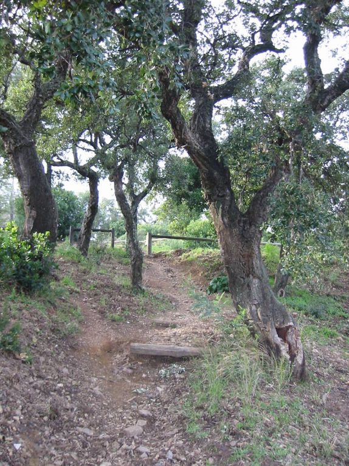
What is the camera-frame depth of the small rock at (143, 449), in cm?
383.0
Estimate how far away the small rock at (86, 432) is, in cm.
401.6
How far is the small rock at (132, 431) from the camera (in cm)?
415.6
